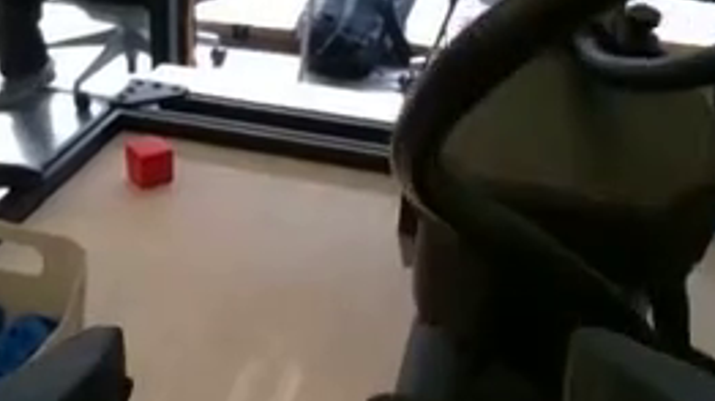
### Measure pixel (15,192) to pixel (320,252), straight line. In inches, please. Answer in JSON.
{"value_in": 9.6}

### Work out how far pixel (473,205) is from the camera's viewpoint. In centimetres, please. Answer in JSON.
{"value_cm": 17.3}

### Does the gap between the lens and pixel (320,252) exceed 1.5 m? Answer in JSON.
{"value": false}

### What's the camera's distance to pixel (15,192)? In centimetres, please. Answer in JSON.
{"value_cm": 66.7}

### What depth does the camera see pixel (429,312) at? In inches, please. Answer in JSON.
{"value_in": 8.6}

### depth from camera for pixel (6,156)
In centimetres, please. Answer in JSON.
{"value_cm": 255.7}

